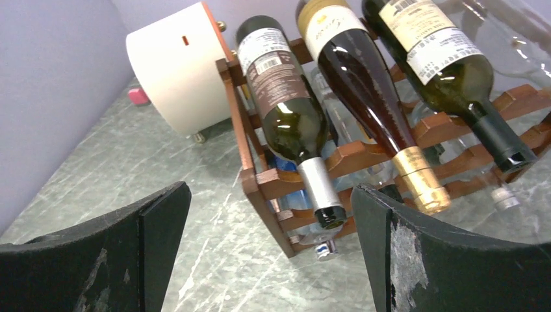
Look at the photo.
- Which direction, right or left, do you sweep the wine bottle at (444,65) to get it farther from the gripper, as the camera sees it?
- right
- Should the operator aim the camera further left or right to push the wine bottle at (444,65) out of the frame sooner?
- left
